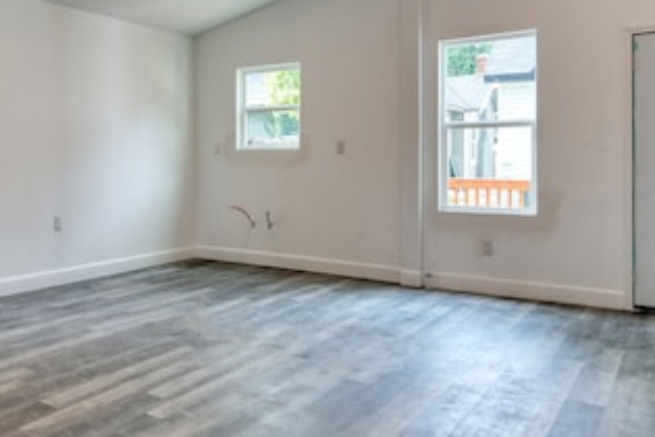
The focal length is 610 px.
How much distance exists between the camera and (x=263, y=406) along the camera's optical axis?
2.86 metres

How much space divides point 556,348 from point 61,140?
4105mm

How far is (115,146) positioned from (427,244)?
119 inches

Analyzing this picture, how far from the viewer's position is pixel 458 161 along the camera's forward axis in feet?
18.0

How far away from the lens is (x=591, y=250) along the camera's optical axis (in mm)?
5057

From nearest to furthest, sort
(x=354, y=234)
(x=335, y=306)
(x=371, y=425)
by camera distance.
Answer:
1. (x=371, y=425)
2. (x=335, y=306)
3. (x=354, y=234)

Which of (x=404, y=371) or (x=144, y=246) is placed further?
(x=144, y=246)

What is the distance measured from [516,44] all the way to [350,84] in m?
1.45

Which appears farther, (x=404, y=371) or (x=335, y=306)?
(x=335, y=306)

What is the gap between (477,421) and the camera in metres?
2.85

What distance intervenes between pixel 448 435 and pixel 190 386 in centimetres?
120

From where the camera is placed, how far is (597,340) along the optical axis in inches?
164

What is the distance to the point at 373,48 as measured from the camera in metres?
5.62

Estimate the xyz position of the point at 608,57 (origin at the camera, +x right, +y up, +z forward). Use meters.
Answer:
(2.04, 1.23, 4.85)

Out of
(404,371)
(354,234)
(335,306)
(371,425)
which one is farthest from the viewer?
(354,234)

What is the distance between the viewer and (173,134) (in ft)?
21.2

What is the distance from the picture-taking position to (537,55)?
5049 millimetres

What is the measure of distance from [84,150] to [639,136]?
14.8ft

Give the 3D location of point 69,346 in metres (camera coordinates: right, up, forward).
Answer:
(-1.54, -0.76, 3.55)

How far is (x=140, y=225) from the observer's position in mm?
6081

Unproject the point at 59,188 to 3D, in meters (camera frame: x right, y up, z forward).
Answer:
(-2.39, 0.26, 5.14)

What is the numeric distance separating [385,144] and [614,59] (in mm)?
1858

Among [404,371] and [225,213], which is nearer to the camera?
[404,371]
